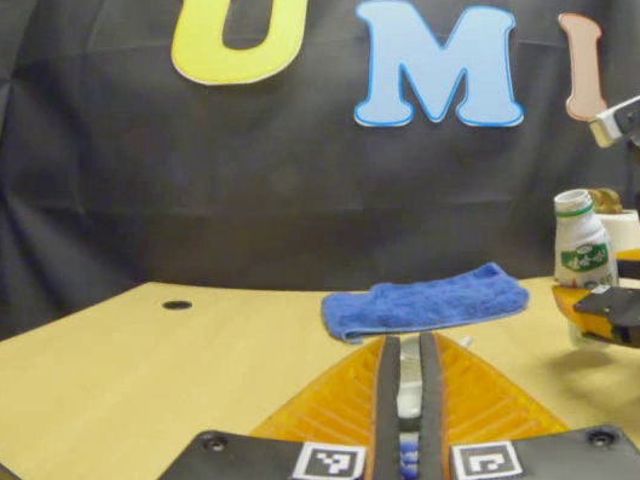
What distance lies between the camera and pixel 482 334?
538 mm

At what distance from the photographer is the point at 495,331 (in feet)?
1.76

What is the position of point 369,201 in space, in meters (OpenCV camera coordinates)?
(0.097, -0.086, 0.762)

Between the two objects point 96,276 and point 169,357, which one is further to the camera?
point 96,276

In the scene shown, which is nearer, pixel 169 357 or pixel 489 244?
pixel 169 357

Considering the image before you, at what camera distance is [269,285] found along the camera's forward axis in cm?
83.4

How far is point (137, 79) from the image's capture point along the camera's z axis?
0.70 meters

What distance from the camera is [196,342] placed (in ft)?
1.82

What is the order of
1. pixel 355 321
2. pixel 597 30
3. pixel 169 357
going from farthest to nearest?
pixel 597 30 > pixel 355 321 > pixel 169 357

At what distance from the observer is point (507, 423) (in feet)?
0.26

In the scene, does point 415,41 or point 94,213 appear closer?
point 415,41

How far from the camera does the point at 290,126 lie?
0.73 meters

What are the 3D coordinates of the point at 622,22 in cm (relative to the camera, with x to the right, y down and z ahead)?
(79.4, -64.3, 65.3)

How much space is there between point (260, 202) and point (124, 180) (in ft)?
1.02

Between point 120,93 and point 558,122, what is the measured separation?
0.97m

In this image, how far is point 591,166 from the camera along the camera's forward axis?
735mm

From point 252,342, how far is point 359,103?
1.744ft

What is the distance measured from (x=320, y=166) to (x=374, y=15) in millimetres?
382

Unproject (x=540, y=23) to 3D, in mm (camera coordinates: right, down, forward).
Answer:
(497, -564, 671)

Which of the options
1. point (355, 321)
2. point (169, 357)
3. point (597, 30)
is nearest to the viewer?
point (169, 357)

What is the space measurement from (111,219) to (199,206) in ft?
0.73

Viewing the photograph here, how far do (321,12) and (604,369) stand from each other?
2.838ft

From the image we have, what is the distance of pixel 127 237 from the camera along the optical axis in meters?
0.80
